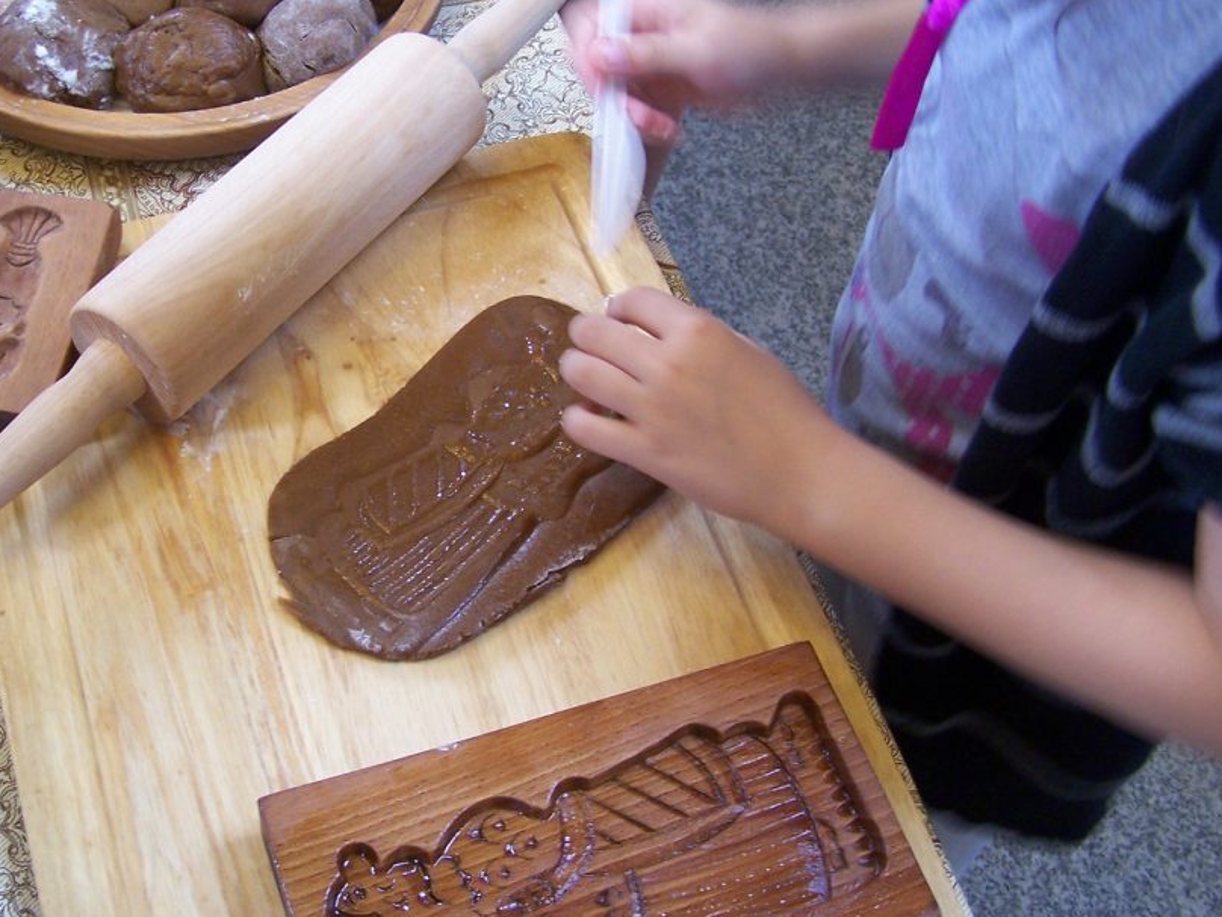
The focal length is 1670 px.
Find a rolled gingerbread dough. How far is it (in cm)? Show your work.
Pixel: (451, 497)
Edge pixels: (307, 624), (569, 389)
Size in the image = sqrt((569 - 307)^2 + (624 - 389)^2) = 352 px
Real size ≈ 16.0 cm
Distance from the camera = focal length * real size / size in the image = 1670 * 16.0 / 352 = 75.9 cm
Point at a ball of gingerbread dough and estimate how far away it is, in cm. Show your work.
Pixel: (189, 62)
Edge pixels: (117, 67), (260, 59)
Size in the image = sqrt((260 - 117)^2 + (67 - 59)^2) = 143 px
Real size ≈ 7.6 cm
Distance from the camera = focal length * real size / size in the image = 1670 * 7.6 / 143 = 88.8 cm
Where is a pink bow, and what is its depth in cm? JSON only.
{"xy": [927, 47], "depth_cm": 73.5}
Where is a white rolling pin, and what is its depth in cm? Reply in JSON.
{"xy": [259, 239], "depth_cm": 78.1}
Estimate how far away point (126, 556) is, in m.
0.748
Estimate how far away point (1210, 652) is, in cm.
61.8
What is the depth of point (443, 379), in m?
0.791
